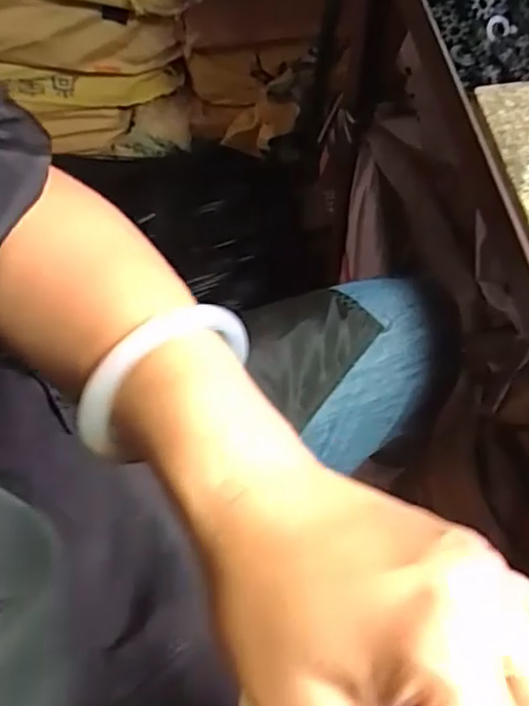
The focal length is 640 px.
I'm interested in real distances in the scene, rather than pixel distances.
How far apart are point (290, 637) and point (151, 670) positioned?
184 millimetres

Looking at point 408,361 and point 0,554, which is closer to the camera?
point 0,554

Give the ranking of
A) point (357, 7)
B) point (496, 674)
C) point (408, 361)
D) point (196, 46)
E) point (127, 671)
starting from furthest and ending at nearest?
point (196, 46)
point (357, 7)
point (408, 361)
point (127, 671)
point (496, 674)

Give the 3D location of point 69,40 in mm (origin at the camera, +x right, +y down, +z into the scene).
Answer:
(-339, -556, 1140)

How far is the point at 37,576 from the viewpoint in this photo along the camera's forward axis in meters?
0.246

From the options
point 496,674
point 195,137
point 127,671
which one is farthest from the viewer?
point 195,137

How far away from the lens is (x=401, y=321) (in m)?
0.465

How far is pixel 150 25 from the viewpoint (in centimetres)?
112.3

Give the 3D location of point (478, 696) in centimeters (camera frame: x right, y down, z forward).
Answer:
(5.1, 8.0, 15.3)

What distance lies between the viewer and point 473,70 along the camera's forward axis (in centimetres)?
40.2

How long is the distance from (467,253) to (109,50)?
75.1cm

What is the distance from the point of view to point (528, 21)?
414 millimetres

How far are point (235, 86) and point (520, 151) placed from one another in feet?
3.197

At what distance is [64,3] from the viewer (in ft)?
3.523

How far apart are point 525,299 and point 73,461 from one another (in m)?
0.709

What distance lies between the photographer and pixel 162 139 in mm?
1295

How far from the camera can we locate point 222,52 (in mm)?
1190

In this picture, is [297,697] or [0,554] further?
[0,554]

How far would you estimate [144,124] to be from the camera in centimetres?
130.8

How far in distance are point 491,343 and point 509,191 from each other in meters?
0.708

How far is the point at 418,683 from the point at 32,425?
0.302m

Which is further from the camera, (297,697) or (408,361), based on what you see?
(408,361)

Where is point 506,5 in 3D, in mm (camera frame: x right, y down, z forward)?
(175, -252, 419)
